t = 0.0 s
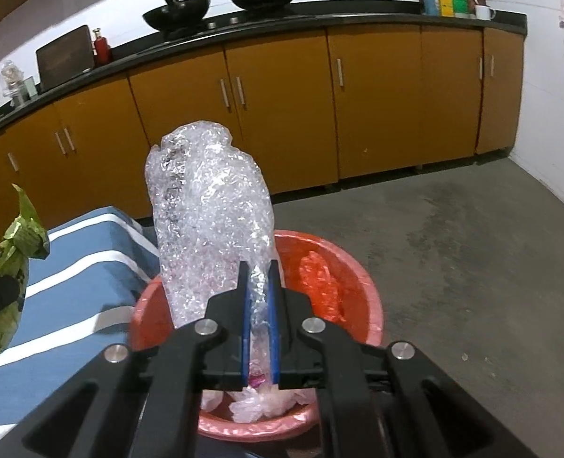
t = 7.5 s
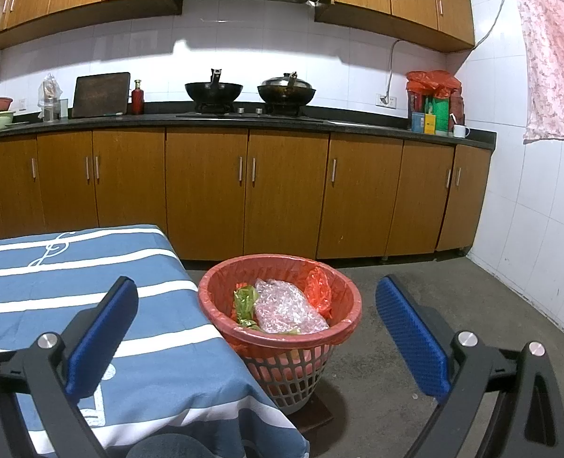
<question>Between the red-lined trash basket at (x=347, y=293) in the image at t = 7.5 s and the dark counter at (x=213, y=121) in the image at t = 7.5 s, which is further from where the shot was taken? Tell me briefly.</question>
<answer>The dark counter sits farther back.</answer>
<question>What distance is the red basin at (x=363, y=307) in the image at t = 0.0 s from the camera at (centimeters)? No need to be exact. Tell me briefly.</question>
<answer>It's 30 cm away.</answer>
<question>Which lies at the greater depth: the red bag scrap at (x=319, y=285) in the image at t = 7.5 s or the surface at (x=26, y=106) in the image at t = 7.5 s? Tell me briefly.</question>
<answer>The surface at (x=26, y=106) in the image at t = 7.5 s is further away.</answer>
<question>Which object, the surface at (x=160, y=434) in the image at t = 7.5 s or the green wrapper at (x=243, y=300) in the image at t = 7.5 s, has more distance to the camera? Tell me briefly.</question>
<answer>The green wrapper at (x=243, y=300) in the image at t = 7.5 s is more distant.</answer>
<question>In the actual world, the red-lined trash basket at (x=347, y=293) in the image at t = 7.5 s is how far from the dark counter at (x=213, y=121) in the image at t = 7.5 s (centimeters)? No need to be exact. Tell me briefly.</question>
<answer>Around 97 cm, point to point.</answer>
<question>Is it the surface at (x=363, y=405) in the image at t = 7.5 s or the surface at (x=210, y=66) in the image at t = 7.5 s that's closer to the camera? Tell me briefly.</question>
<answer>The surface at (x=363, y=405) in the image at t = 7.5 s, by the look of it.</answer>
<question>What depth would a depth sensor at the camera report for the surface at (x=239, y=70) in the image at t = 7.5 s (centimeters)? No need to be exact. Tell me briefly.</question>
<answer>That's 160 cm.</answer>
